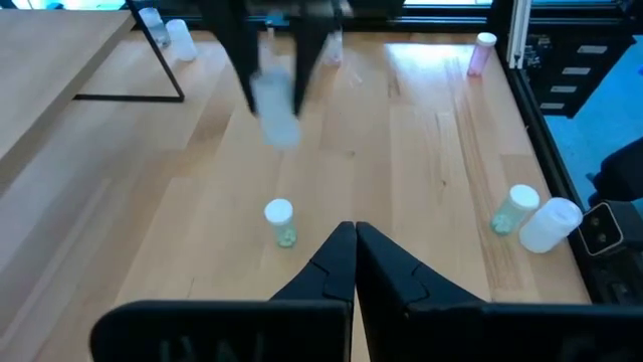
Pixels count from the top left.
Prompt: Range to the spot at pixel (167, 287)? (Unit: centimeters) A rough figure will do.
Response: 34

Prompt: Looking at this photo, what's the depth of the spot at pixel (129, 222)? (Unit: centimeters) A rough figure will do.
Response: 39

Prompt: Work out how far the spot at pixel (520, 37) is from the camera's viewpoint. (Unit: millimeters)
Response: 534

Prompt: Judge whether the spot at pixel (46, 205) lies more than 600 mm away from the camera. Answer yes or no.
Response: No.

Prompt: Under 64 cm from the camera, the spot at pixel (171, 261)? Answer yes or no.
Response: Yes.

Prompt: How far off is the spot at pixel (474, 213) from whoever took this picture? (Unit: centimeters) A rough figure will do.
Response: 38

